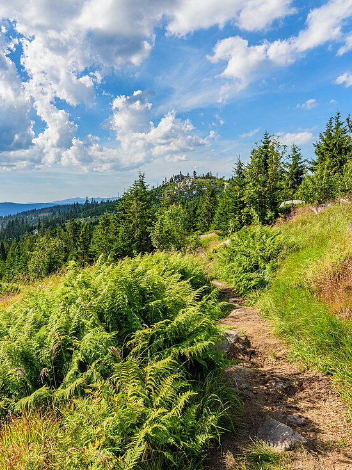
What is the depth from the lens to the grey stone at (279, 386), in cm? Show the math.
Edge pixels: (268, 384), (288, 386)
Real span across the view ≈ 31.6 cm
Apparent span = √((288 - 268)² + (386 - 384)²) = 20 px
Focal length ≈ 260 px
Depth = focal length · real span / apparent span = 260 · 31.6 / 20 = 410.8 cm
